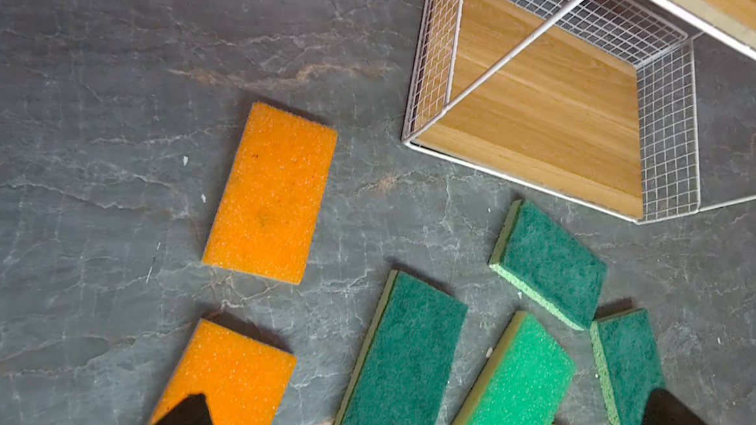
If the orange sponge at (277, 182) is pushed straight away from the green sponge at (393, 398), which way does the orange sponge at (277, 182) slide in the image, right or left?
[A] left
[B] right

A

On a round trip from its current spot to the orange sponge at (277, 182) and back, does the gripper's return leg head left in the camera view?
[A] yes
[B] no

B

